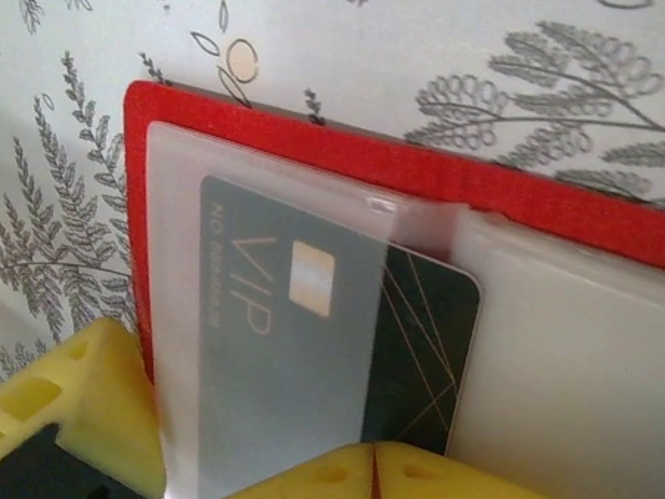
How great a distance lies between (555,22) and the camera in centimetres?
6.8

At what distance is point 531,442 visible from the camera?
0.08m

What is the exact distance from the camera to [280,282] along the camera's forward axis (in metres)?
0.10

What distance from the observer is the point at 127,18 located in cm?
11.7

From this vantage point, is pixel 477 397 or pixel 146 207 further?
pixel 146 207

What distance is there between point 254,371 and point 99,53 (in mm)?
75

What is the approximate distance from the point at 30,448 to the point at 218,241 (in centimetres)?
5.0

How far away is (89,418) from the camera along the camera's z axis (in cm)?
11.4

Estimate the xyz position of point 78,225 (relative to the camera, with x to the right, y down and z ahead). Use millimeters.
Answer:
(-64, -6, 150)

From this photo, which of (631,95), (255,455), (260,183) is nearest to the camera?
(631,95)

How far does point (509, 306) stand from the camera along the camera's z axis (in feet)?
0.25

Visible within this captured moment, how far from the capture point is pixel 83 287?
156mm

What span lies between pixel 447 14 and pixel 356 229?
0.03 m

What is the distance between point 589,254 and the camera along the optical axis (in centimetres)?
7.0

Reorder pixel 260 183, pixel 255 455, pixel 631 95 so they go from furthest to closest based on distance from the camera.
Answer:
pixel 255 455 → pixel 260 183 → pixel 631 95

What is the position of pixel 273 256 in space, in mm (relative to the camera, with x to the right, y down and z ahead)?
(-10, 1, 99)

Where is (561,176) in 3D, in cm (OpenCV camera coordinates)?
(2.9, -0.9, 7.2)

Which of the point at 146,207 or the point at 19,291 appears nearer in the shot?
the point at 146,207

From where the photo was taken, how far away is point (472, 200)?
7.8 centimetres

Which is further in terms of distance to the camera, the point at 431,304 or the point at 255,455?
the point at 255,455

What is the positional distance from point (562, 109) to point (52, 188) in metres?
0.13

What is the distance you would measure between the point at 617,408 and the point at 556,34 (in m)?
0.05

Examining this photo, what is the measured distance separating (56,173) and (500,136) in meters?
0.12
